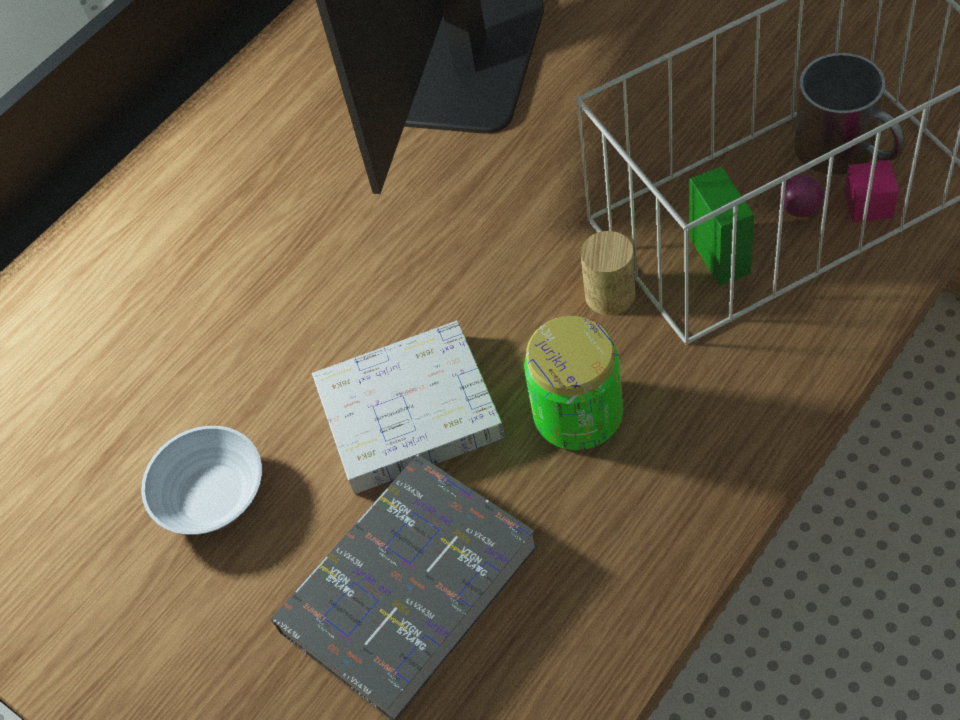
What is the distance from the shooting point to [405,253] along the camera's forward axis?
140.4cm

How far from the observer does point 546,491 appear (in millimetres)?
1229

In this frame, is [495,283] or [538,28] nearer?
[495,283]

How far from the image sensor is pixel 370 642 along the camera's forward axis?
1136mm

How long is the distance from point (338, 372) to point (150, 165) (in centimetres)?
39.8

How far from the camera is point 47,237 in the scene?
1.48 meters

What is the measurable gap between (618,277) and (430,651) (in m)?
0.40

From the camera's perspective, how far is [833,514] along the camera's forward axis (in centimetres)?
218.4

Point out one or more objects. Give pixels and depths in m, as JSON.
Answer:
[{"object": "mug", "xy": [836, 127], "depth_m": 1.333}, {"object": "jar", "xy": [574, 382], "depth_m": 1.163}]

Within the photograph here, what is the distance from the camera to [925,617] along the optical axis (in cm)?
207.0

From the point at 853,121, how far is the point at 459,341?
17.39 inches

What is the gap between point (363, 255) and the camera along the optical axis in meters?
1.41

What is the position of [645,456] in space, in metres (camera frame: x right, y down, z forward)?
(0.151, 0.088, 1.236)

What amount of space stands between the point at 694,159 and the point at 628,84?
0.13 meters

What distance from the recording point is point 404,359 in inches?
51.01

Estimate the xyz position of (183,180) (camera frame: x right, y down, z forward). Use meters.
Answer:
(-0.329, -0.199, 1.502)

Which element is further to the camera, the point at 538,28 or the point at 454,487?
the point at 538,28

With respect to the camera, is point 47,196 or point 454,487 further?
point 47,196
